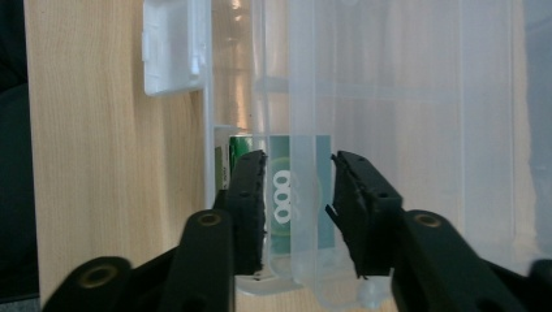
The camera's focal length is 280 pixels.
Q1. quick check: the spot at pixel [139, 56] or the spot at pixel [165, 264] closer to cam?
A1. spot at pixel [165, 264]

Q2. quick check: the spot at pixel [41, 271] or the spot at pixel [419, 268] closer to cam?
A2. spot at pixel [419, 268]

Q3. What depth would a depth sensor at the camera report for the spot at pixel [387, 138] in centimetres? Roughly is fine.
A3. 25

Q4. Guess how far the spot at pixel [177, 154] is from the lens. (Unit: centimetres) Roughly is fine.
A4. 25

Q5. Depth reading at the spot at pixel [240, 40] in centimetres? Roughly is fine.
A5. 27

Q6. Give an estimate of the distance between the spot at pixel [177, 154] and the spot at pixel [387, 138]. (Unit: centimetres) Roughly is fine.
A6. 19

